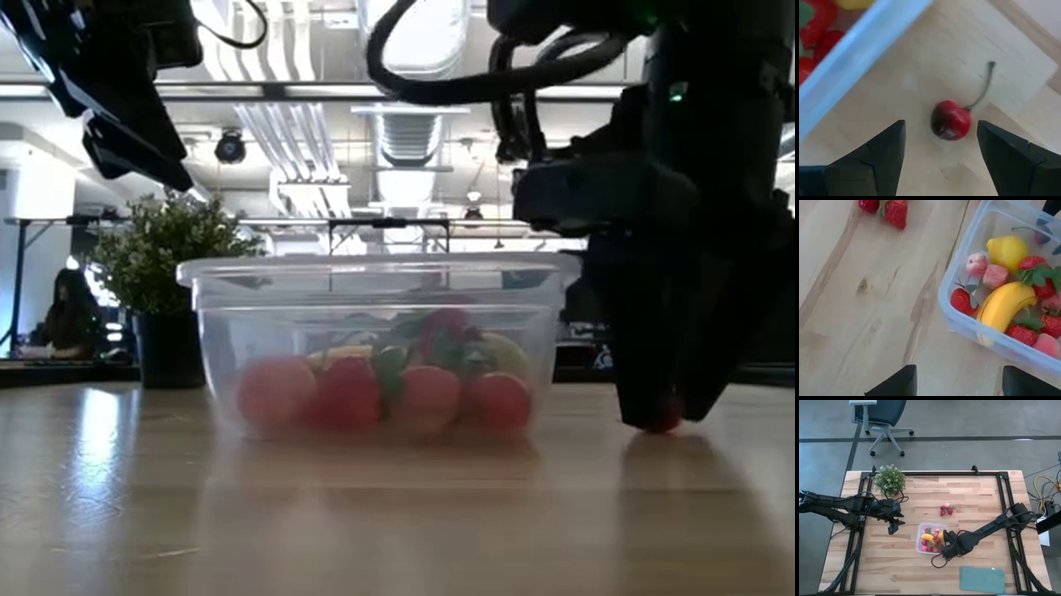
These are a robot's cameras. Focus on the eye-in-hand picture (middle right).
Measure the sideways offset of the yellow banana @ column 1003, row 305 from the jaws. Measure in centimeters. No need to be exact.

right 6 centimeters

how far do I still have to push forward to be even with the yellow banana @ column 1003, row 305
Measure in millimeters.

170 millimeters

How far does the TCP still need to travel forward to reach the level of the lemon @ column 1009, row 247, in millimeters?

215 millimeters

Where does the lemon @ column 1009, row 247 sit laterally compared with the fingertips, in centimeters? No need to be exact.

right 7 centimeters

